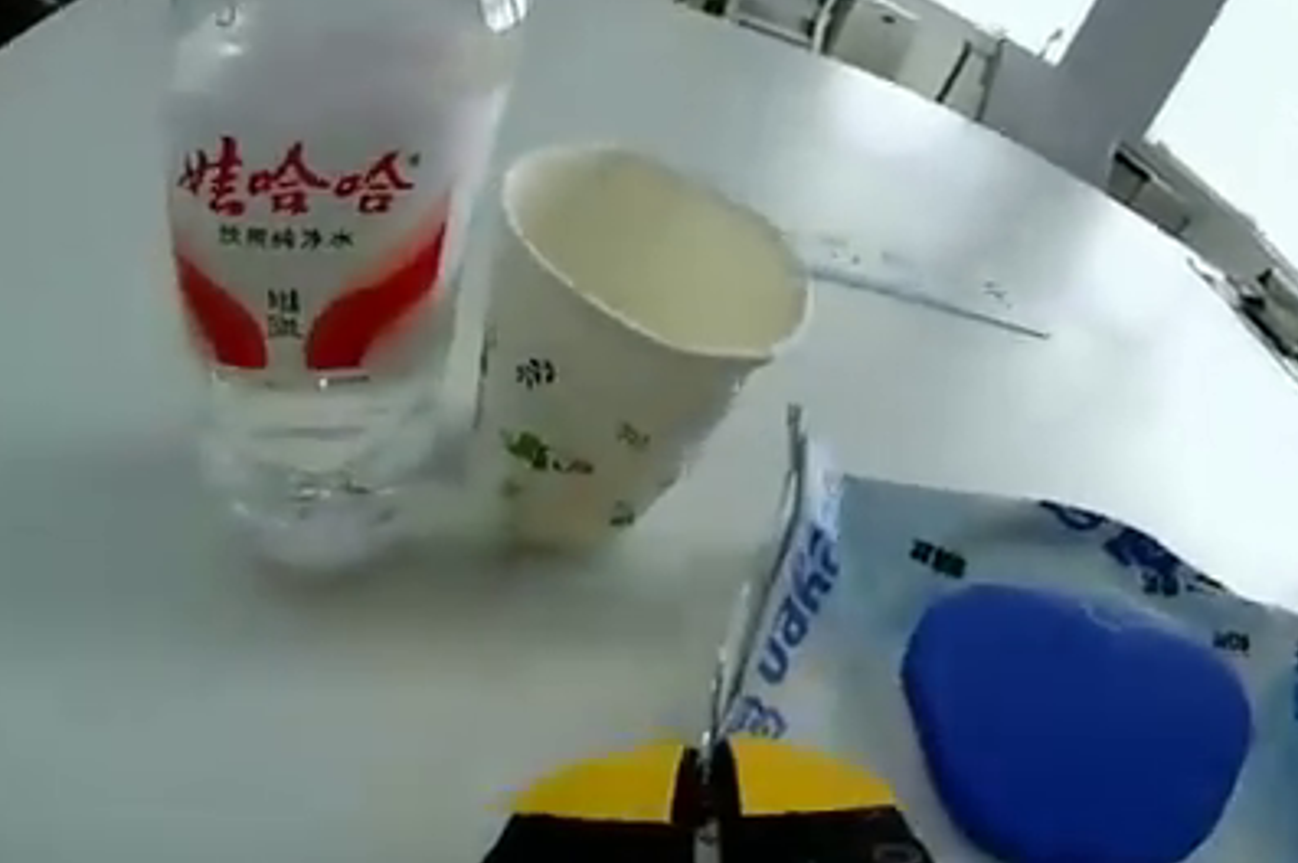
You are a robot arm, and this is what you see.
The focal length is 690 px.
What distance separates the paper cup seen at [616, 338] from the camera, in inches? approx. 4.5 in
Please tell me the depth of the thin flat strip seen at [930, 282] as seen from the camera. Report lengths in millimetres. approx. 384 mm
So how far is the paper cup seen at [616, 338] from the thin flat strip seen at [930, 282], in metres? approx. 0.316 m
